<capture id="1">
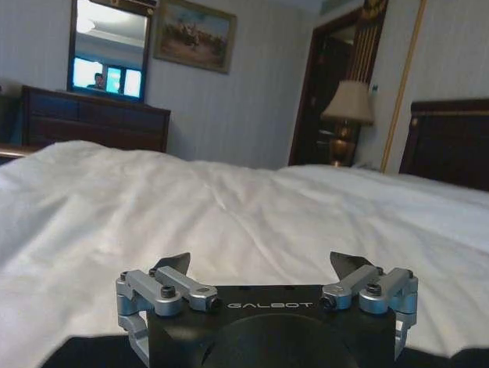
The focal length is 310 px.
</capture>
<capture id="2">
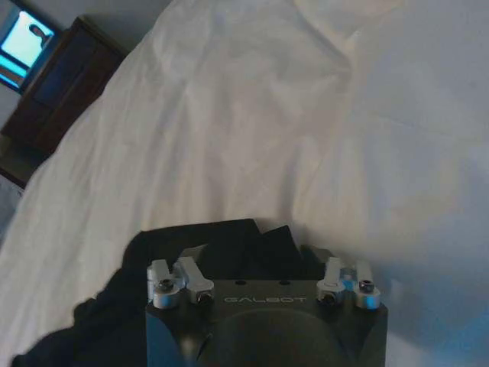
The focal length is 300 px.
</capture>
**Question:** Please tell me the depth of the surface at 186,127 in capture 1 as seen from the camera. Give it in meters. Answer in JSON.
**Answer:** {"value_m": 3.36}

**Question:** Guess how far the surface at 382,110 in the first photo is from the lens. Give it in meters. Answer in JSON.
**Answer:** {"value_m": 2.49}

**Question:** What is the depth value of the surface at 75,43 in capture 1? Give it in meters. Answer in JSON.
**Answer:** {"value_m": 2.83}

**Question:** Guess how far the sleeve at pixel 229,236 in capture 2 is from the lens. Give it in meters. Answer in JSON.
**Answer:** {"value_m": 0.25}

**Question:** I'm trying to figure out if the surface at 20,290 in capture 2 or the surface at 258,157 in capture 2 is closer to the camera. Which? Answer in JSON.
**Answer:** {"value": "surface at 258,157 in capture 2"}

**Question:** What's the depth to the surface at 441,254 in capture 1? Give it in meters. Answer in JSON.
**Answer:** {"value_m": 0.61}

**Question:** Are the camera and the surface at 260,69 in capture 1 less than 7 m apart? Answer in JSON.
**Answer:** {"value": true}

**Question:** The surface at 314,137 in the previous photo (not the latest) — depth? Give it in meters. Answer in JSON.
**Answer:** {"value_m": 3.62}

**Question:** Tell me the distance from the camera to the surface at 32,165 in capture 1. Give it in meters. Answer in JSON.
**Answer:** {"value_m": 0.71}

